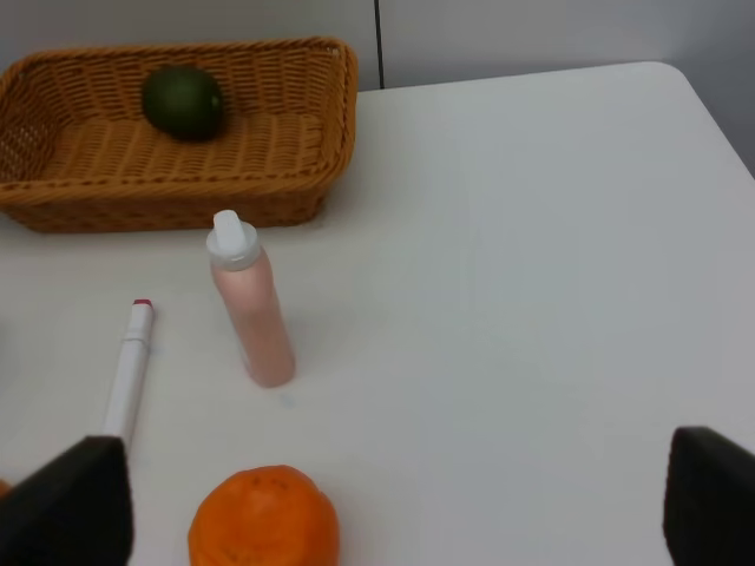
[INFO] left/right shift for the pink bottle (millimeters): 68 left
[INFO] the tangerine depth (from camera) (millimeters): 338
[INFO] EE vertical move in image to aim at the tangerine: down
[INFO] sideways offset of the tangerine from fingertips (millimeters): 56 left
